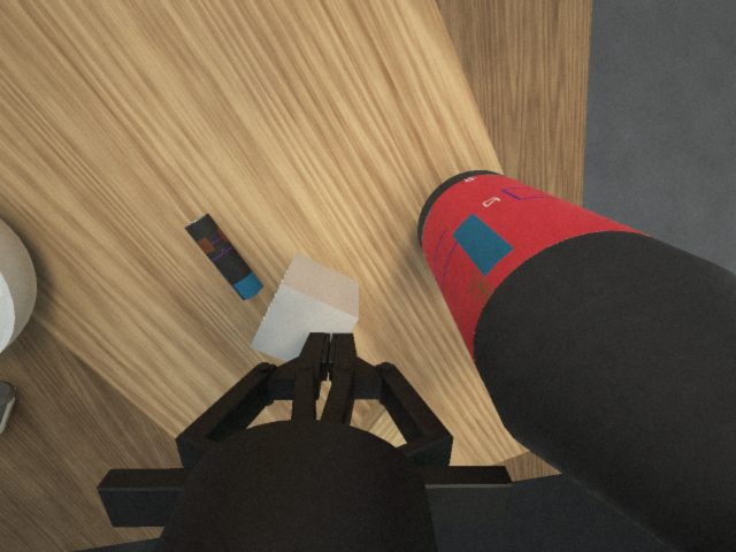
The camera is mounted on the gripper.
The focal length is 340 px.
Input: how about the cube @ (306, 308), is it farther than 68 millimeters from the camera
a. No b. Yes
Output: b
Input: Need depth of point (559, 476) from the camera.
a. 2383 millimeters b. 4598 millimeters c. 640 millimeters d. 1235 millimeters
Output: d
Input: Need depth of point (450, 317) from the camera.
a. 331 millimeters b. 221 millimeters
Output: b
